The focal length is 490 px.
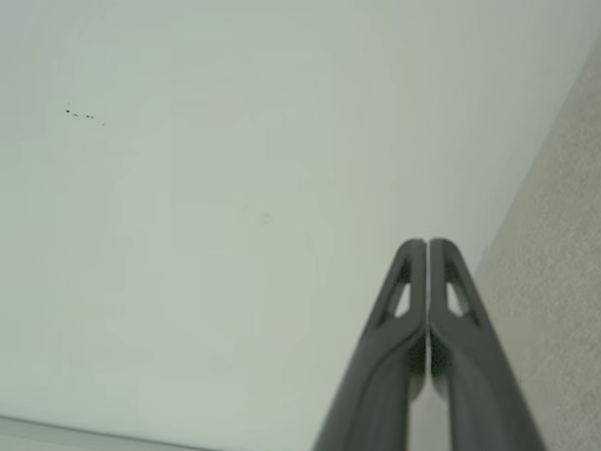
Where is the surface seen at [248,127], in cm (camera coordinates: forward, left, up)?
(63.4, 6.1, 12.1)

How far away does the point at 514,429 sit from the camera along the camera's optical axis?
5.8 cm

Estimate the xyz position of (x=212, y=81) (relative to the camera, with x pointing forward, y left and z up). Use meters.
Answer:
(0.611, 0.100, 0.169)

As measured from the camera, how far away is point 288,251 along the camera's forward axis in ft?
2.395

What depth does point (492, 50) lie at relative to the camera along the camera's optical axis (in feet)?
1.690

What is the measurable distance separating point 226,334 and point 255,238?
0.683 feet

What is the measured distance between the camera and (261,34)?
56.7 centimetres

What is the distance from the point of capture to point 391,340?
8.0 cm

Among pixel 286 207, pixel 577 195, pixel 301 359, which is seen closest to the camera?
pixel 577 195

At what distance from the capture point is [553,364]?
10.06 inches

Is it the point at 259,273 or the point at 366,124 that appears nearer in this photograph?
the point at 366,124

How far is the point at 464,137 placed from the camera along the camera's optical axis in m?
0.577

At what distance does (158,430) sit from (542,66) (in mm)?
940

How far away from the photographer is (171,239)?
0.753 meters

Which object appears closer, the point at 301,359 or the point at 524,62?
the point at 524,62

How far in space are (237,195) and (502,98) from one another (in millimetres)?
366

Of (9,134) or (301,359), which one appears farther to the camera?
(301,359)

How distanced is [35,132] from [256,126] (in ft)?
0.878

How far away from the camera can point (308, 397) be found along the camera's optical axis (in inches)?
35.99

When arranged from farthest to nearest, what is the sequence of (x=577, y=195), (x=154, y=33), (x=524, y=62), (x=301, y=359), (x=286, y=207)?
(x=301, y=359) → (x=286, y=207) → (x=154, y=33) → (x=524, y=62) → (x=577, y=195)

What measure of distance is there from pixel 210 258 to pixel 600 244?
602 millimetres

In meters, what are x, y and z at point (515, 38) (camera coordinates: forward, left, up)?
(0.502, -0.234, 0.210)

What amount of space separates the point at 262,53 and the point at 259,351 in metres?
0.497
